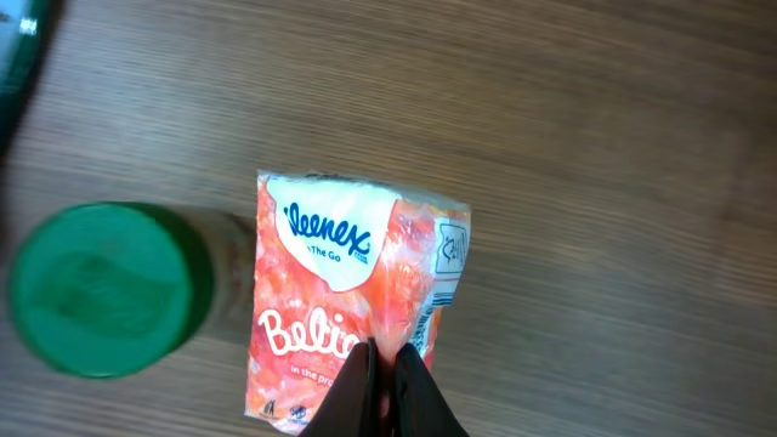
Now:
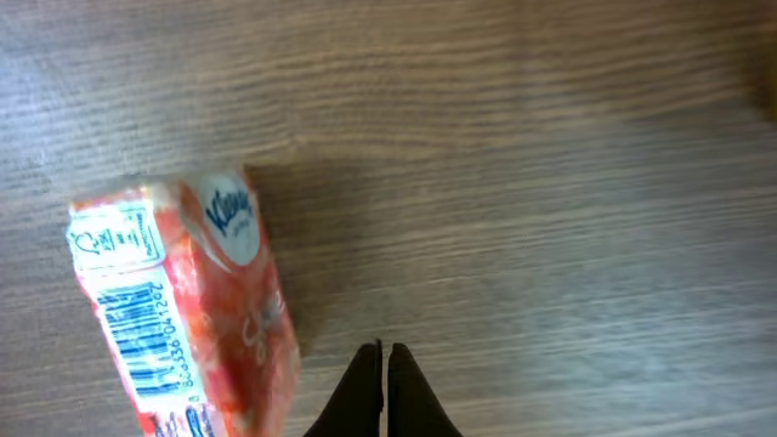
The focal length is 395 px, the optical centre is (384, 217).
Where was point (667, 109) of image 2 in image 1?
out of view
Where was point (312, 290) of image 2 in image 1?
[569, 335]
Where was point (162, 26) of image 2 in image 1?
[555, 172]
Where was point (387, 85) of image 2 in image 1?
[651, 242]
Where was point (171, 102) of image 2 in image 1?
[543, 209]
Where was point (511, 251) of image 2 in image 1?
[684, 356]
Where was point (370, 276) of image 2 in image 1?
[603, 339]
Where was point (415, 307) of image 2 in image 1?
[620, 368]
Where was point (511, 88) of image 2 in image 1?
[712, 267]
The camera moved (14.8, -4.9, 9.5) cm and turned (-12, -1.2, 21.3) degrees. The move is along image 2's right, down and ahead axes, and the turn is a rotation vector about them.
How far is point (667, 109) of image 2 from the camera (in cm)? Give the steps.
Match in image 1: out of view, so can't triangulate
Depth ≈ 13.1 cm
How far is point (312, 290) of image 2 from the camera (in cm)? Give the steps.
Match in image 1: (569, 335)
Lens distortion: small
Without the rotation = (569, 335) rotated by (12, 1.2, -21.3) degrees = (590, 177)
Disparity in x = 590 - 312 = 278 px
Pixels from centre = 590 - 384 = 206 px
Depth = (focal length × move right - pixels from centre × move ahead) / disparity = (395 × 14.8 - 206 × 9.5) / 278 = (5846 - 1957) / 278 = 3889 / 278 = 14.0 cm
